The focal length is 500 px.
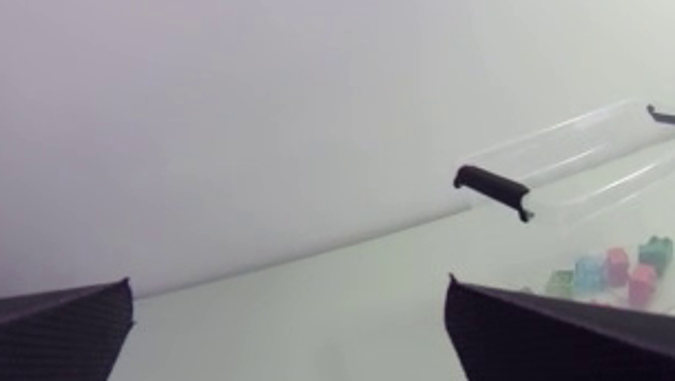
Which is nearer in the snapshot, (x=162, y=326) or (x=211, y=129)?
(x=162, y=326)

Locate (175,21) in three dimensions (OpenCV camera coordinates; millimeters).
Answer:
(-241, -255, 698)

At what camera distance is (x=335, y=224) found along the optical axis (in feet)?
2.689

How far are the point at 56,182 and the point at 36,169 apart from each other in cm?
4.3

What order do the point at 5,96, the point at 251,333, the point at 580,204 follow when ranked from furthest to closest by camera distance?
1. the point at 5,96
2. the point at 251,333
3. the point at 580,204

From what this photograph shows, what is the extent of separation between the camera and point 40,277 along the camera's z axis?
77.6cm

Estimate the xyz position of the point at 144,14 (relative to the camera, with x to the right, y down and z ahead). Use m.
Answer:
(-0.289, -0.267, 0.688)

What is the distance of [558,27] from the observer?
2.570 feet

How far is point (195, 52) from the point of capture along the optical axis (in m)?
0.716

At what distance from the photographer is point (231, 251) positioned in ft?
2.652

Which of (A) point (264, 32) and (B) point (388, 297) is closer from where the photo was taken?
(B) point (388, 297)

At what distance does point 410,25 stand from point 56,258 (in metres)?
0.712

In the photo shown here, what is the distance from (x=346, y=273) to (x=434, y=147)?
254 mm

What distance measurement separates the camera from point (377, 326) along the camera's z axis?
0.574m

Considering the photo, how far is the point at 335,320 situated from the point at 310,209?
0.786 feet

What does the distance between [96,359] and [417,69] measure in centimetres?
74.3

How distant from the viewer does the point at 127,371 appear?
0.587 meters

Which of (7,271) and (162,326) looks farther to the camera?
(7,271)

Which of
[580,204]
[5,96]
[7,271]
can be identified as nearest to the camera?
[580,204]

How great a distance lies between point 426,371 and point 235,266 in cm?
43.2

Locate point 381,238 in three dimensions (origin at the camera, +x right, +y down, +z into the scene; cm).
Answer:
(7.2, 7.7, 81.2)

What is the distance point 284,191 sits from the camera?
0.793 m

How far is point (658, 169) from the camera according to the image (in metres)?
0.342
